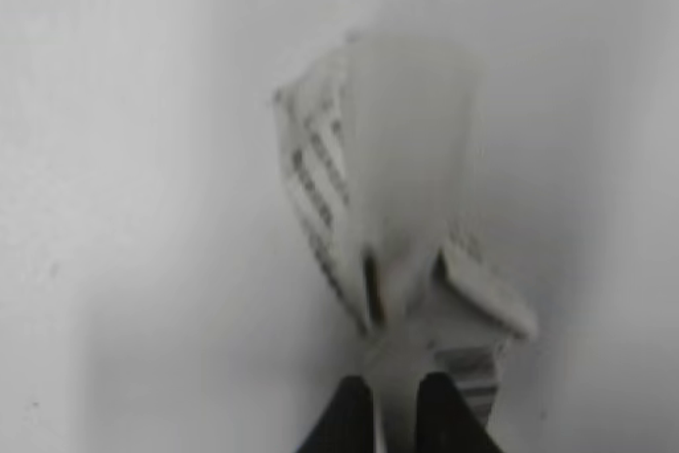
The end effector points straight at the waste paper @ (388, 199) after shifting 0.1 centimetres left and 4.1 centimetres up.
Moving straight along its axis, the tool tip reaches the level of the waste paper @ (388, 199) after 1.1 centimetres.
